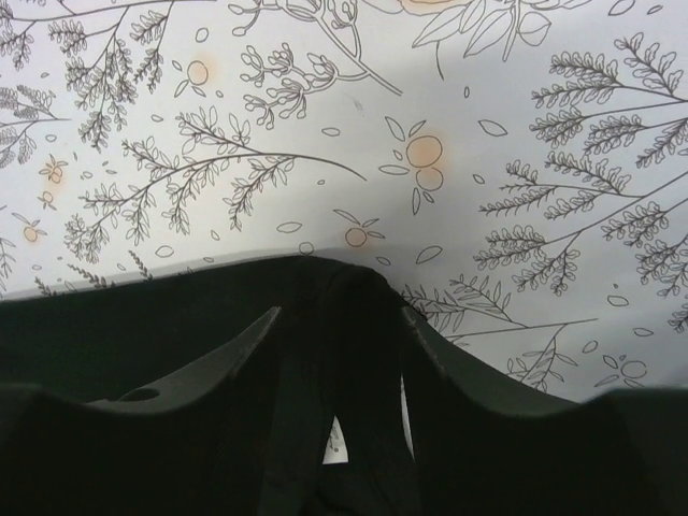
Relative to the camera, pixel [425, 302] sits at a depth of 0.172m.
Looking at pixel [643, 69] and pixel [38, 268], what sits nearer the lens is pixel [643, 69].
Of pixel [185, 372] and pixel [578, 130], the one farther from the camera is pixel [578, 130].
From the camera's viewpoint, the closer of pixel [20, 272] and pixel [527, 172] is pixel [527, 172].
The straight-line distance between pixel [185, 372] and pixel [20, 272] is 0.205m.
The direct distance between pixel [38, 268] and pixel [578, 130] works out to 0.264m.
